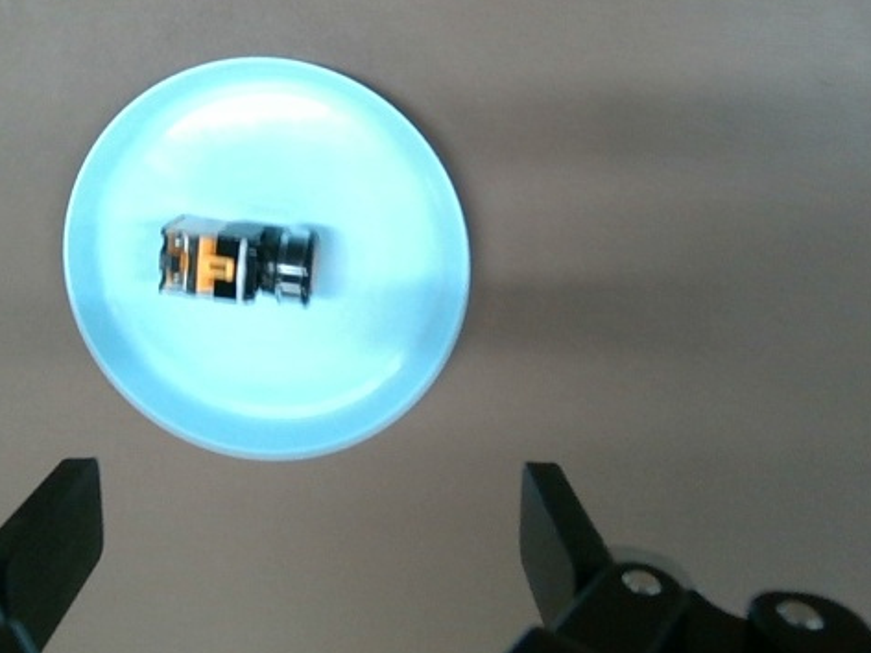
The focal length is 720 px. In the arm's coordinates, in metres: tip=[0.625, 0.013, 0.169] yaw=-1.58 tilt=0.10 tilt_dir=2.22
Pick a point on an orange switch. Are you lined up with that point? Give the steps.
Orange switch: pixel (237, 261)
Where the gripper would land: (363, 309)
Error right in the picture ≈ -0.051 m
Error up in the picture ≈ 0.029 m
Picture right, in the arm's axes = (cos(yaw), sin(yaw)) = (cos(-1.58), sin(-1.58)) = (-0.009, -1.000)
Picture up, in the arm's axes = (-sin(yaw), cos(yaw)) = (1.000, -0.009)
Move = error right * picture right + error up * picture up = -0.051 * (-0.009, -1.000) + 0.029 * (1.000, -0.009) = (0.029, 0.051) m
Goal = tip + move = (0.625, 0.013) + (0.029, 0.051) = (0.654, 0.064) m
Distance to move = sqrt(0.029^2 + 0.051^2) = 0.059 m
Lined up (within 0.02 m)? 0.059 >= 0.02, so no
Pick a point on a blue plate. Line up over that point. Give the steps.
Blue plate: pixel (316, 399)
Where the gripper would land: (363, 309)
Error right in the picture ≈ -0.024 m
Error up in the picture ≈ -0.045 m
Picture right, in the arm's axes = (cos(yaw), sin(yaw)) = (cos(-1.58), sin(-1.58)) = (-0.009, -1.000)
Picture up, in the arm's axes = (-sin(yaw), cos(yaw)) = (1.000, -0.009)
Move = error right * picture right + error up * picture up = -0.024 * (-0.009, -1.000) + (-0.045) * (1.000, -0.009) = (-0.045, 0.024) m
Goal = tip + move = (0.625, 0.013) + (-0.045, 0.024) = (0.580, 0.037) m
Distance to move = sqrt((-0.045)^2 + 0.024^2) = 0.051 m
Lined up before moving (within 0.02 m)? 0.051 >= 0.02, so no
